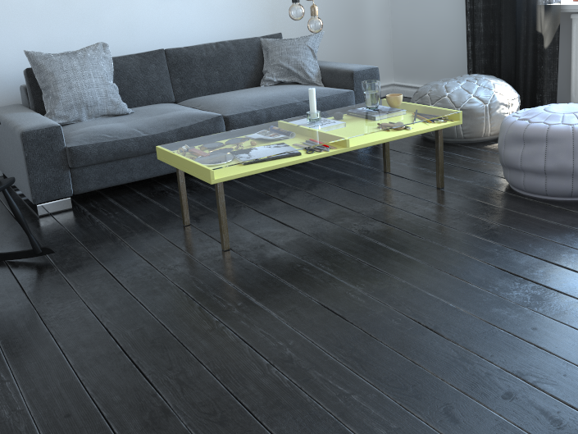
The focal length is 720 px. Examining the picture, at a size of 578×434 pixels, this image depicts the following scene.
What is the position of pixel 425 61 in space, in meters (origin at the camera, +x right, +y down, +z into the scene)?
(1.12, -1.28, 5.94)

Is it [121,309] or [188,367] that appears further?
[121,309]

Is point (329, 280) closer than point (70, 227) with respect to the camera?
Yes

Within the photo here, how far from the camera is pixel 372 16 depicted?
239 inches

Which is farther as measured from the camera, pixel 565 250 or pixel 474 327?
pixel 565 250

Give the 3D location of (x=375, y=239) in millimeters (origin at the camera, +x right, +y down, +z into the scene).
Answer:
(374, 93, 3180)

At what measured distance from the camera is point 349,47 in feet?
19.7

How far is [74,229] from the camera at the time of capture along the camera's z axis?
3597 millimetres

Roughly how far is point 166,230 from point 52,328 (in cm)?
98

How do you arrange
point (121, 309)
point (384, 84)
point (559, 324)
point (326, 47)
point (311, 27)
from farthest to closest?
point (384, 84)
point (326, 47)
point (311, 27)
point (121, 309)
point (559, 324)

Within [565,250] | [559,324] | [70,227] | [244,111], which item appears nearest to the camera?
[559,324]

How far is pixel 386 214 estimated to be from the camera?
347cm

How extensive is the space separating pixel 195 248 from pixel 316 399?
1.30 metres

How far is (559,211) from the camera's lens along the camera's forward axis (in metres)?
3.35

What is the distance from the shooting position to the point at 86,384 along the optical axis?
2.22m

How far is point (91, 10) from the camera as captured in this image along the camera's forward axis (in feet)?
15.8

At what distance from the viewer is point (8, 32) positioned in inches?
179

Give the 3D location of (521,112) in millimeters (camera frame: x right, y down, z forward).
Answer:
(1161, -526, 3684)

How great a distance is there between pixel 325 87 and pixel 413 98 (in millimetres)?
577

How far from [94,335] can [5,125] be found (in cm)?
199

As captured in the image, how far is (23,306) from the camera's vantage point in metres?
2.78

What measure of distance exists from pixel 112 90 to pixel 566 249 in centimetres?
272

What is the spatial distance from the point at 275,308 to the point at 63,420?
2.81 feet
